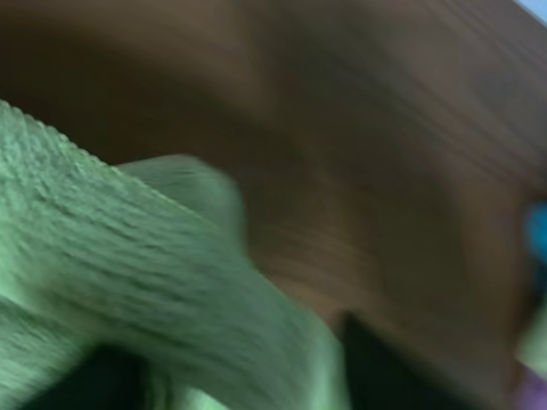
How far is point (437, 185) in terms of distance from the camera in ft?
1.02

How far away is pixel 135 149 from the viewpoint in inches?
8.27

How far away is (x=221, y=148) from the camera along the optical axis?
0.23m

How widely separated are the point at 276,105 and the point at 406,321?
19.3 cm

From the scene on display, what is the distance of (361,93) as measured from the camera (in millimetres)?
281

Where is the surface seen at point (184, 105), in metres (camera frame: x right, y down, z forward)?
(-0.055, -0.061, 0.223)

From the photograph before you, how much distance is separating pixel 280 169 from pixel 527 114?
26.1cm

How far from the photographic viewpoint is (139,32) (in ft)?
0.69

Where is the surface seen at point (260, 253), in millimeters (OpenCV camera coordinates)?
(-9, 32, 244)

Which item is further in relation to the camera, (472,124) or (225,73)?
(472,124)

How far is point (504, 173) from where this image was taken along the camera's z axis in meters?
0.35

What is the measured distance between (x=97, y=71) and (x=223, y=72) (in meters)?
0.08

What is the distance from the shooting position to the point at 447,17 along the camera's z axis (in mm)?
321

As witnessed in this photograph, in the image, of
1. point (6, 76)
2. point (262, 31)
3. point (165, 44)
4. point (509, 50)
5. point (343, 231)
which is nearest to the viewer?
point (6, 76)

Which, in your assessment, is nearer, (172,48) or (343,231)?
(172,48)

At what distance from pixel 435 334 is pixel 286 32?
259 mm

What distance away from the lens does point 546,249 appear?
0.34 metres
